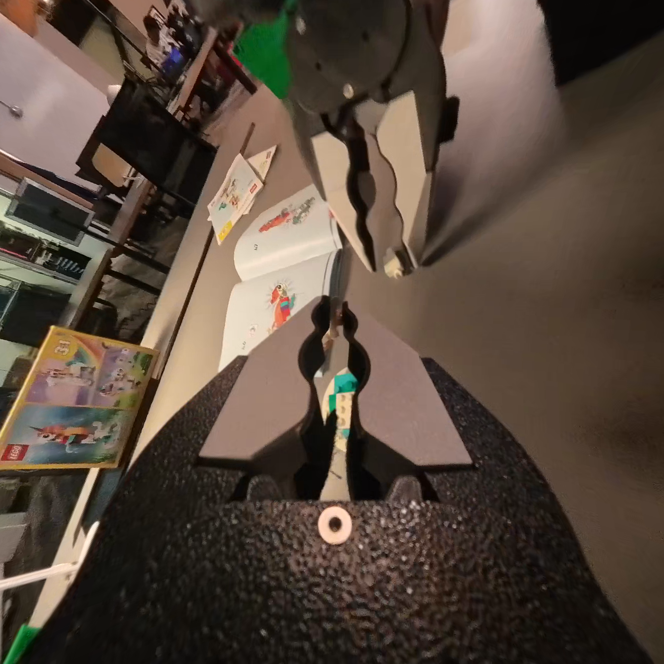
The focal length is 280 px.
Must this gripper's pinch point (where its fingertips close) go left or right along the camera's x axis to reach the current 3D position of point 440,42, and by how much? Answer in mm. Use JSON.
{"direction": "right", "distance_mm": 66}

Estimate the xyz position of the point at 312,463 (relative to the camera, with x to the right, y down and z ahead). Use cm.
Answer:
(-1.5, 10.0, 21.2)

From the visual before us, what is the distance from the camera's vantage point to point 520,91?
208 millimetres

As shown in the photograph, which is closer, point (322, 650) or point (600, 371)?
point (322, 650)

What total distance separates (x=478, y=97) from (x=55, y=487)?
496.5cm

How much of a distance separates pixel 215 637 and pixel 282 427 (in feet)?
0.123

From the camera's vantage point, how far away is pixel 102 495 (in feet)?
1.457

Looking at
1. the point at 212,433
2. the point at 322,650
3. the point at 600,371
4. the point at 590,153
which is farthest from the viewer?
the point at 590,153

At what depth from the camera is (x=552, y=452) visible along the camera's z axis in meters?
0.131

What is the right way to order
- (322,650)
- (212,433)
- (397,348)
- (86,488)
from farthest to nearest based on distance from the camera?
(86,488) > (397,348) > (212,433) > (322,650)

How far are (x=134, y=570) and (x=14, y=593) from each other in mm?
5111

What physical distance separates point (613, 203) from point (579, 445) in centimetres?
12.8

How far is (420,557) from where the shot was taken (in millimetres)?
46

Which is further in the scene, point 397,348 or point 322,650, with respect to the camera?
point 397,348

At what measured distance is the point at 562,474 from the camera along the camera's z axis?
12.7 cm

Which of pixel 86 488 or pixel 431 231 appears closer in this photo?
pixel 431 231

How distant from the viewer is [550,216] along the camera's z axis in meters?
0.166

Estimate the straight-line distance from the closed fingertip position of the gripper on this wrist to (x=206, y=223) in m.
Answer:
0.534

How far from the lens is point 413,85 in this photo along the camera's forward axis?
14.9 centimetres

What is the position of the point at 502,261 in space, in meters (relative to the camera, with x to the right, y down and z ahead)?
(0.108, -0.044, 0.176)

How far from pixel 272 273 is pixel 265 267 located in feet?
0.069

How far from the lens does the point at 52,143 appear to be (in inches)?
195.51

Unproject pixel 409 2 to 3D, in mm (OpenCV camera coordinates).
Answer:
(38, -159, 134)

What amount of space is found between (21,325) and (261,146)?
307.3cm

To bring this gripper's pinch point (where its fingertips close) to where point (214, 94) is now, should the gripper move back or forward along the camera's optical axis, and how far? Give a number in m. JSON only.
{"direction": "forward", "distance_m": 4.340}

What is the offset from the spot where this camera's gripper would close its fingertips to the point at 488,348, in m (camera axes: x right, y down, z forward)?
(0.092, 0.025, 0.012)

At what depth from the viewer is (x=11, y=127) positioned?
4.605 metres
